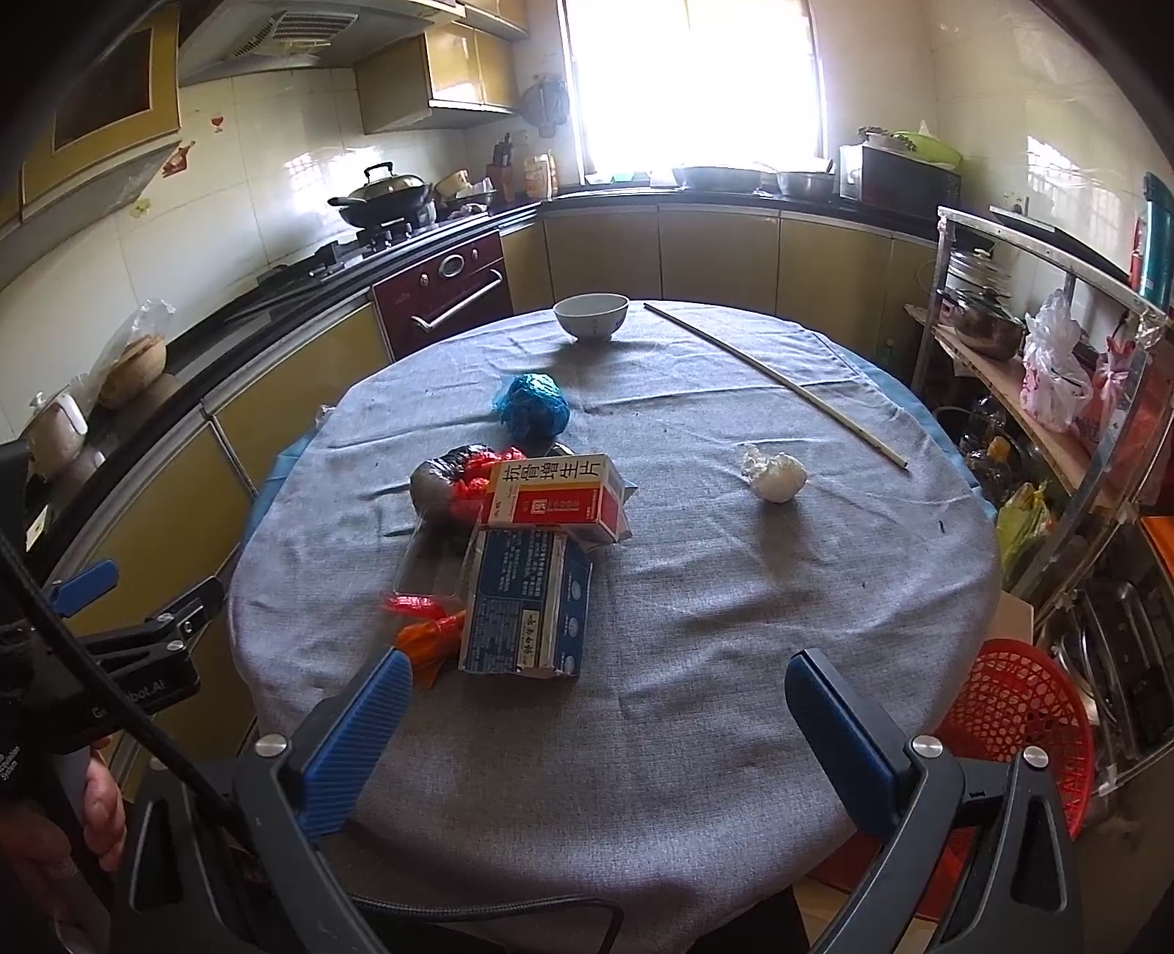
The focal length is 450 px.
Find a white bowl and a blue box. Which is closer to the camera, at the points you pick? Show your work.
White bowl: at (585, 316), depth ≈ 60.4 cm
Blue box: at (527, 577), depth ≈ 27.0 cm
Depths: 27.0 < 60.4
Closer to the camera: blue box
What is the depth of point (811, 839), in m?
0.182
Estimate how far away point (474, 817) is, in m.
0.213
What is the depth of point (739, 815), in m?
0.201
